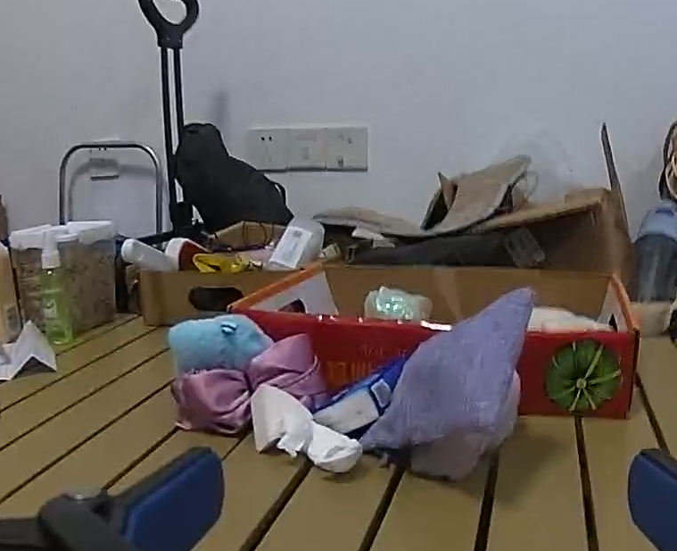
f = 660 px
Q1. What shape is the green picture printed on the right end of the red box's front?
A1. The green picture is roughly round.

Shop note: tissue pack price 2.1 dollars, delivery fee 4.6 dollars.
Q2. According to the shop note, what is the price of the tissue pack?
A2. The tissue pack costs 2.1 dollars.

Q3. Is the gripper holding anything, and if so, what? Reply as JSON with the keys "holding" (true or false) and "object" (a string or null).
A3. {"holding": false, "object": null}

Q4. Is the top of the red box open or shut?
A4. The top of the red box is open.

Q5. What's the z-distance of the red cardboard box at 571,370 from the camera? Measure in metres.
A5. 0.459 metres

